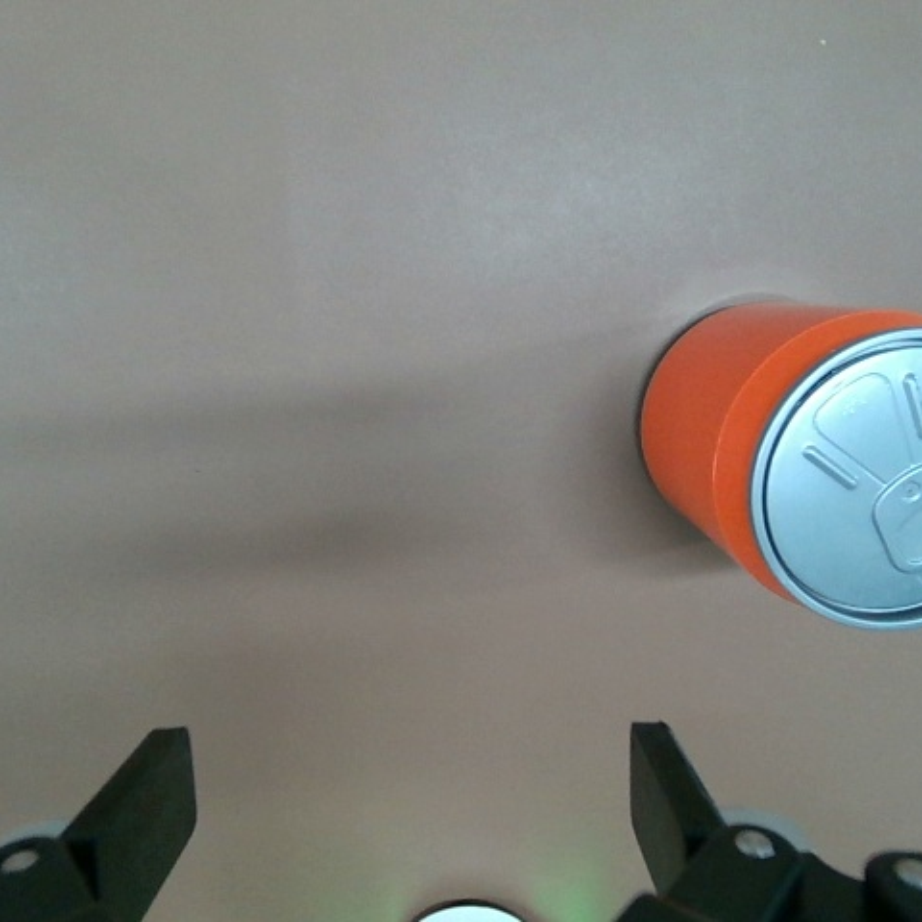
Along its own axes, the gripper should go toward the can at pixel x=865, y=456 by 22.3cm right and 3.8cm up.
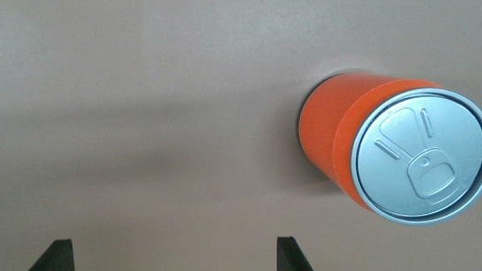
Along its own axes, the gripper should go toward the can at pixel x=395, y=140 by 23.9cm right and 0.6cm up.
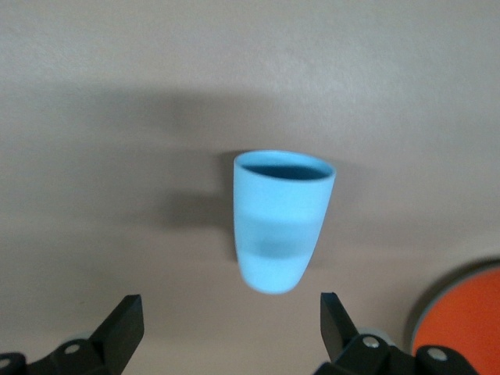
Along its own axes, the gripper should go toward the cup at pixel x=283, y=187 by 3.3cm right and 5.5cm up.
